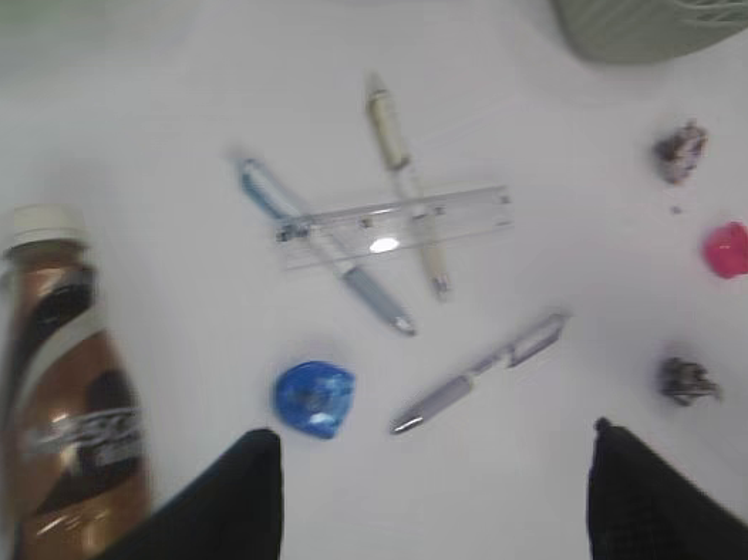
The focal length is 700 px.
Compared with the brown coffee bottle, the jaws are further to the right in the image.
The sideways direction that takes the gripper away from the white cap at [33, 223] is right.
Looking at the image, the brown coffee bottle is positioned relative to the white cap at [33, 223] in this vertical direction: down.
